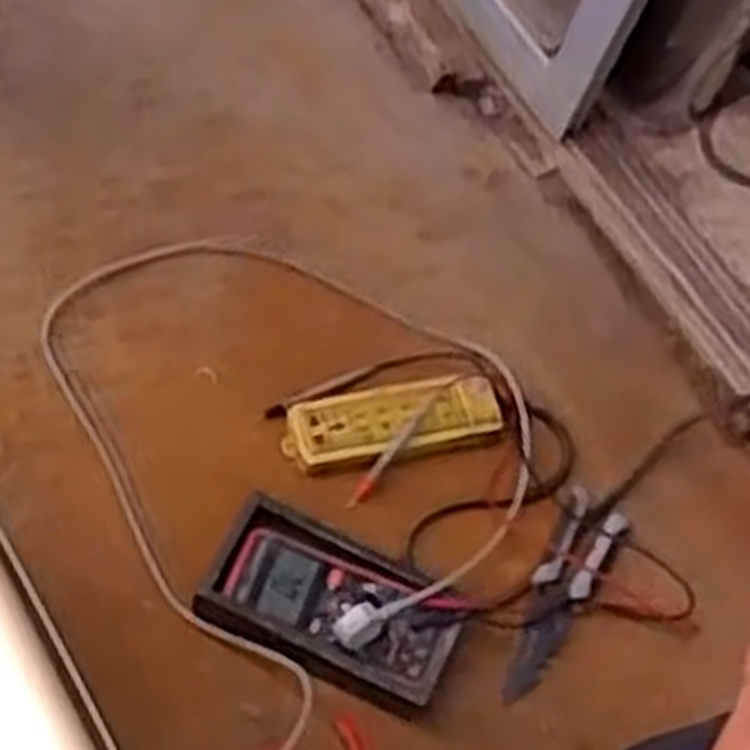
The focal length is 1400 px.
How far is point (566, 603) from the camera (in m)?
1.22
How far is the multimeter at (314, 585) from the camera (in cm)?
124.0
